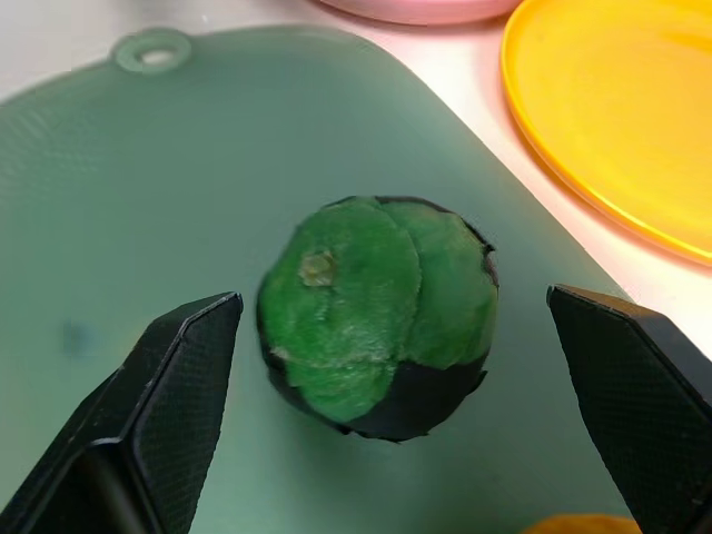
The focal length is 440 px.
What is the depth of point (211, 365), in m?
0.082
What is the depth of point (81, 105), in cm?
19.4
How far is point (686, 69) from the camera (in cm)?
22.6
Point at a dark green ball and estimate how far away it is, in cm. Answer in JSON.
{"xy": [377, 316], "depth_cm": 9.4}
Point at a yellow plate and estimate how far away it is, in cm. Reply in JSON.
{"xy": [624, 110], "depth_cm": 21.0}
